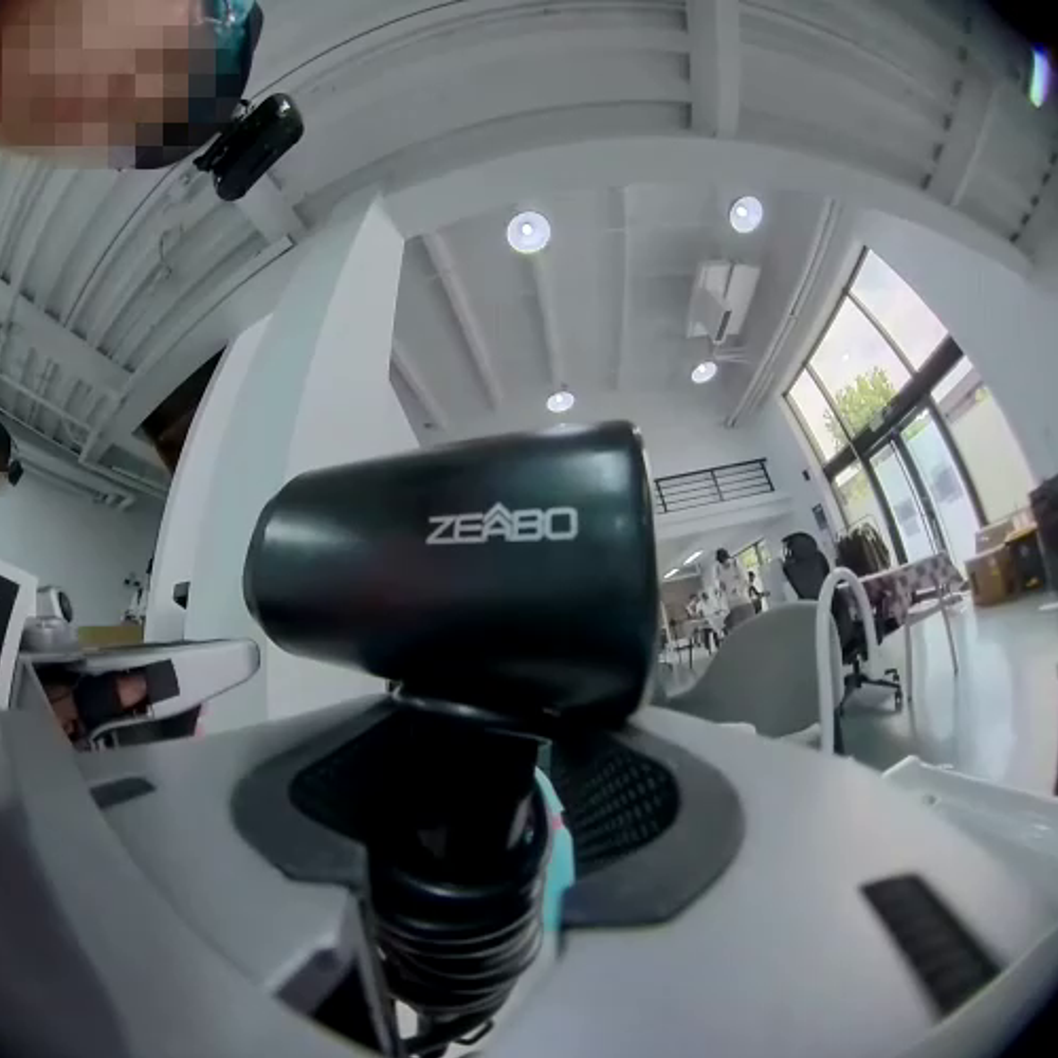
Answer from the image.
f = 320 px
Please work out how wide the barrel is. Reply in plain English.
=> The real width of the barrel is roughly 3.0 inches.
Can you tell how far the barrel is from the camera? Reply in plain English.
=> From the viewpoint of this photo, the barrel is 3.1 inches away.
